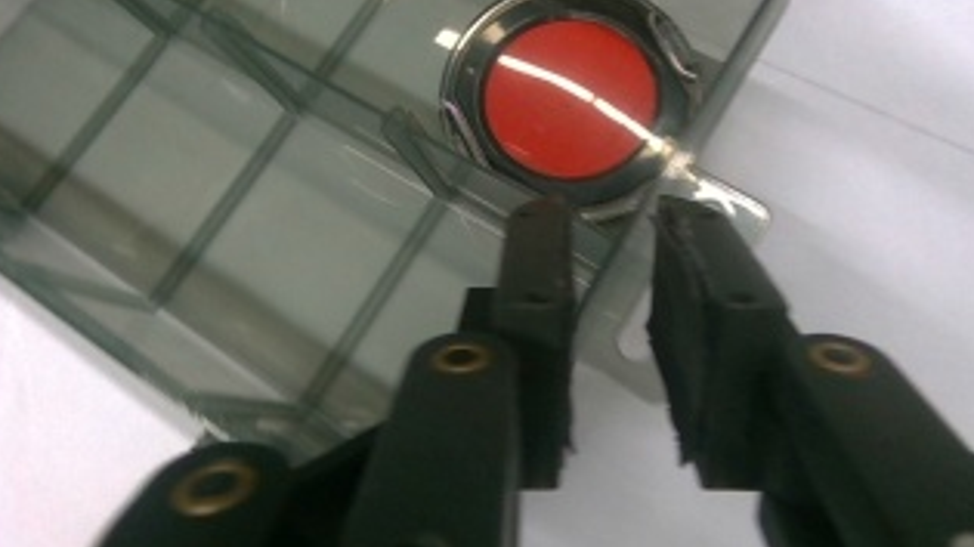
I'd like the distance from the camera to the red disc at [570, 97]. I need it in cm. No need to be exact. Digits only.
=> 16
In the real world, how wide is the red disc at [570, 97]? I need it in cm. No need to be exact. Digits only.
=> 4
